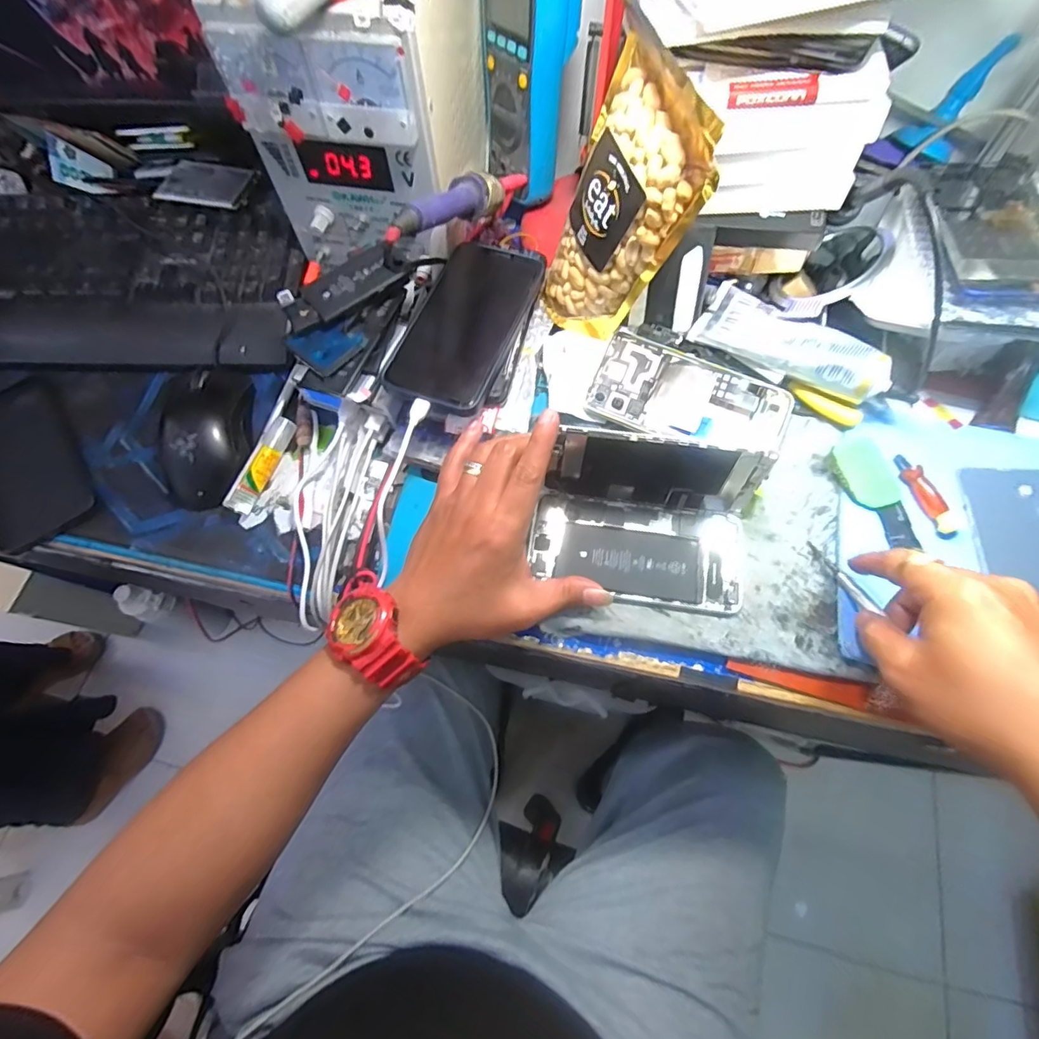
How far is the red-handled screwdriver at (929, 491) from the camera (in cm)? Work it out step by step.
Opposite edges: (897, 455), (954, 536)
Real span across the line of sight: about 7.4 cm
Apparent span = sqrt((954 - 897)^2 + (536 - 455)^2) = 99 px
Focal length: about 510 px
Distance from the camera = focal length * real span / apparent span = 510 * 7.4 / 99 = 38.1 cm
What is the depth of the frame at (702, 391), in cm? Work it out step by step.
Opposite edges: (596, 368), (782, 439)
Real span across the line of sight: about 15.9 cm
Apparent span = sqrt((782 - 596)^2 + (439 - 368)^2) = 199 px
Distance from the camera = focal length * real span / apparent span = 510 * 15.9 / 199 = 40.7 cm
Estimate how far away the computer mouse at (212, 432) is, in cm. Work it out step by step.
Opposite edges: (206, 371), (201, 511)
Real span across the line of sight: about 11.5 cm
Apparent span = sqrt((206 - 201)^2 + (511 - 371)^2) = 140 px
Distance from the camera = focal length * real span / apparent span = 510 * 11.5 / 140 = 41.9 cm
